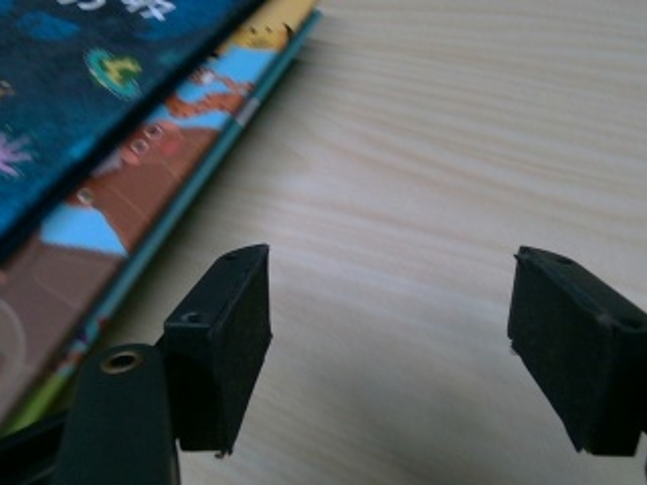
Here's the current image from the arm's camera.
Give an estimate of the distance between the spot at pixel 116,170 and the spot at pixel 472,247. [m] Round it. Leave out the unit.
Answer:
0.12
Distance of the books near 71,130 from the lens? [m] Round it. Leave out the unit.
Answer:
0.14
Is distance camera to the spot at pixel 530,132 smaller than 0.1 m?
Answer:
no
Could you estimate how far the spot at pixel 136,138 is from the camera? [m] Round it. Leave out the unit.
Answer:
0.14
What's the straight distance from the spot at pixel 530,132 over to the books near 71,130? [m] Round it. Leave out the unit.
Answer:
0.16
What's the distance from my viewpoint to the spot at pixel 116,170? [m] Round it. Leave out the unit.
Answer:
0.14
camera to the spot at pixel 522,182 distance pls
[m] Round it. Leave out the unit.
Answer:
0.16
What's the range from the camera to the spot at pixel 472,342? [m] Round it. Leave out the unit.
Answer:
0.13
